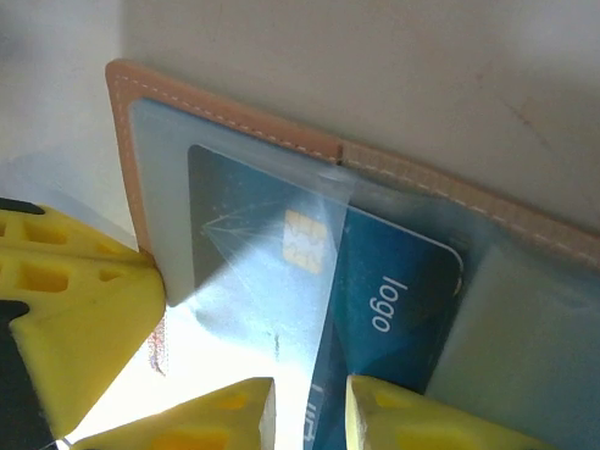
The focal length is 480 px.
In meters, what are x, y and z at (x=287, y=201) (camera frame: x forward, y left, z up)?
(0.085, 0.002, 0.004)

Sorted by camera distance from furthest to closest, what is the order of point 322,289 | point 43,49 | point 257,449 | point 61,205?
1. point 61,205
2. point 43,49
3. point 322,289
4. point 257,449

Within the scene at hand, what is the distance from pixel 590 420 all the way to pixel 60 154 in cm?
14.4

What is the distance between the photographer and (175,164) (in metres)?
0.100

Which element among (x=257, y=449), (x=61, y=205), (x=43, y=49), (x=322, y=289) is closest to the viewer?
(x=257, y=449)

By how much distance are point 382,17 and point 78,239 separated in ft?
0.311

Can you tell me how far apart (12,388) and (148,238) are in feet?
0.142

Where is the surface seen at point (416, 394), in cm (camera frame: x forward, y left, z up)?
(8.0, -2.0, -2.9)

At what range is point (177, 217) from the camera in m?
0.108

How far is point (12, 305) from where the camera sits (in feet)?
0.309

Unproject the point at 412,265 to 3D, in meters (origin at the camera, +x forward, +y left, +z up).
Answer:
(0.074, -0.018, -0.006)

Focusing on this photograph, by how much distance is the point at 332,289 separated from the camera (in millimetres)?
87

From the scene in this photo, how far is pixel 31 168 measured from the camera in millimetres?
159

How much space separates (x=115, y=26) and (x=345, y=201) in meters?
0.067

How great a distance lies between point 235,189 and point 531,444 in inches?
2.51

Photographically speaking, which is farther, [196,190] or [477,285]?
[196,190]

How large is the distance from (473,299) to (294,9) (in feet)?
0.174

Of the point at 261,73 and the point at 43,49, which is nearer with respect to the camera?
the point at 261,73

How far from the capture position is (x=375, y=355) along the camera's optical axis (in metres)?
0.087

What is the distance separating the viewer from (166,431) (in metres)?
0.070

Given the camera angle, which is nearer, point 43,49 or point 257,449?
point 257,449

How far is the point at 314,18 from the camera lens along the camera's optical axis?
75 millimetres

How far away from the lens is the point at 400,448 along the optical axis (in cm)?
6.5
